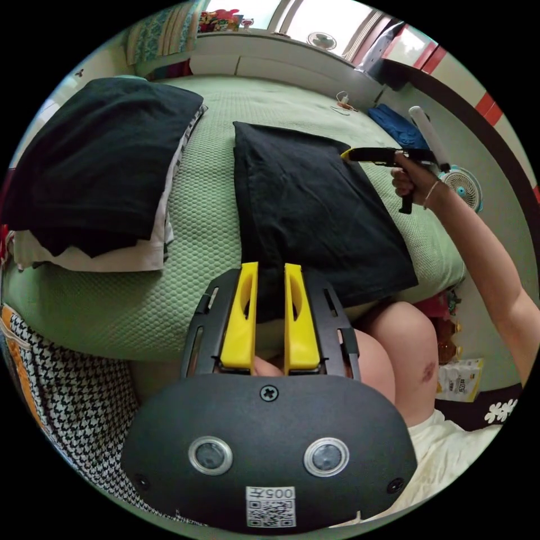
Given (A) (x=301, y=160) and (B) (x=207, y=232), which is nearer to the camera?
(B) (x=207, y=232)

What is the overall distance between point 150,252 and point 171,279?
0.135ft

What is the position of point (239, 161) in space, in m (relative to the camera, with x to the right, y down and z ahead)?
(-0.055, -0.187, 0.216)

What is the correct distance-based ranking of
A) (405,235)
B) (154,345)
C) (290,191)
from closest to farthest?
(154,345), (290,191), (405,235)

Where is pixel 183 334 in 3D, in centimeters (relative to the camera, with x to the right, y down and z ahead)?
(-10.9, 7.2, 16.5)

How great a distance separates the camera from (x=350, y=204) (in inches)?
9.58

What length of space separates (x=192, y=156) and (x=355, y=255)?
0.324 meters

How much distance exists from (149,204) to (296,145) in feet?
0.968

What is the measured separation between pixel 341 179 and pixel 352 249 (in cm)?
15.1

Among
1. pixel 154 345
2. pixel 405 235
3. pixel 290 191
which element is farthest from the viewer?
pixel 405 235

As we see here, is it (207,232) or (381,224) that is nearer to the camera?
(207,232)

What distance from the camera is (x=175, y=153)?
15.2 centimetres

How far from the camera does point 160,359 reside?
171 millimetres

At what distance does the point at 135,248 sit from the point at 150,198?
57 mm

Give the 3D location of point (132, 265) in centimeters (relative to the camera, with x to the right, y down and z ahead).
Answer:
(-15.7, -1.1, 13.4)

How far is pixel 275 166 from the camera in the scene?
0.224 meters

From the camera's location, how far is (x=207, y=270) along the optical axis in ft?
0.607

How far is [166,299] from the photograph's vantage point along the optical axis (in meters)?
0.161

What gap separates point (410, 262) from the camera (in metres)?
0.241

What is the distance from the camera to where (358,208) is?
24.5cm

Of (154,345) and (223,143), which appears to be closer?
(154,345)

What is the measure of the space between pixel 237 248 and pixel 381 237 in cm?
24.4

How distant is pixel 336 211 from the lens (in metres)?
0.232
